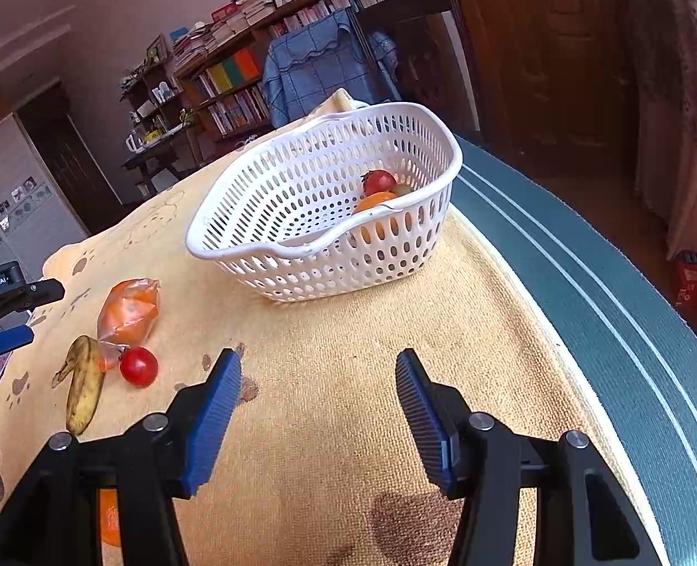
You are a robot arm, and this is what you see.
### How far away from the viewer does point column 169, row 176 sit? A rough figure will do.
Approx. 288 centimeters

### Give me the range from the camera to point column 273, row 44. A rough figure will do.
Approx. 117 centimeters

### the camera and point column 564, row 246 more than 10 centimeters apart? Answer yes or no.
Yes

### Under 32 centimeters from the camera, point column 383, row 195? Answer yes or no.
Yes

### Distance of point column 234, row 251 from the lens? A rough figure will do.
Approx. 15 centimeters

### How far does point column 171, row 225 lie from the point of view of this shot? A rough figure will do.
Approx. 41 centimeters

